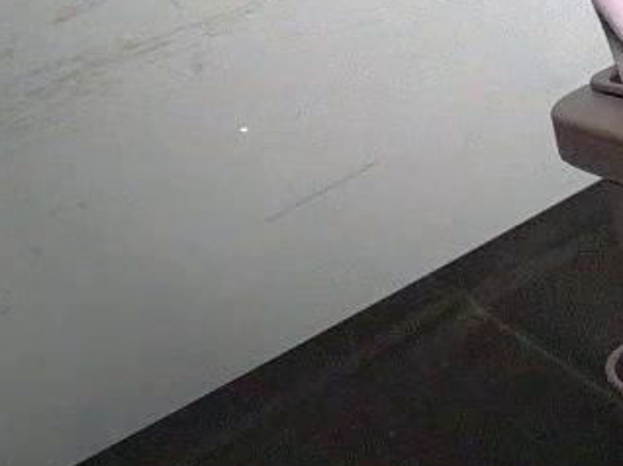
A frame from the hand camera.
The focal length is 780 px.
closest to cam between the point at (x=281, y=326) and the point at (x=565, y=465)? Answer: the point at (x=565, y=465)
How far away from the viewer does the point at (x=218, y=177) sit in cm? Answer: 70.5 cm
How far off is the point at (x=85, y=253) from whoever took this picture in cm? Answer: 67.6 cm
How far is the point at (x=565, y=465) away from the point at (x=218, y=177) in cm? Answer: 39.0 cm
